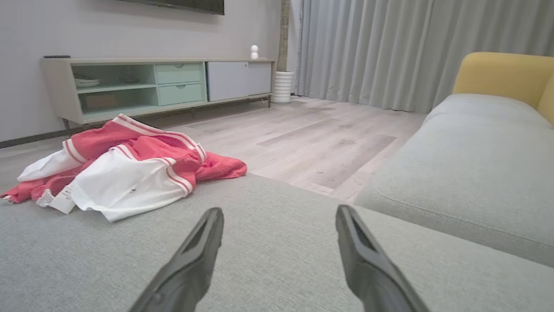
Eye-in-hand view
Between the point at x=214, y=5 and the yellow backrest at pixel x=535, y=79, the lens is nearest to the yellow backrest at pixel x=535, y=79.
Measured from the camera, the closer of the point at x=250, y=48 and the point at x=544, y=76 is the point at x=544, y=76.
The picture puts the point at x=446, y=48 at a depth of 315 centimeters.
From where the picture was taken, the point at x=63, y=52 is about 186 centimeters away.
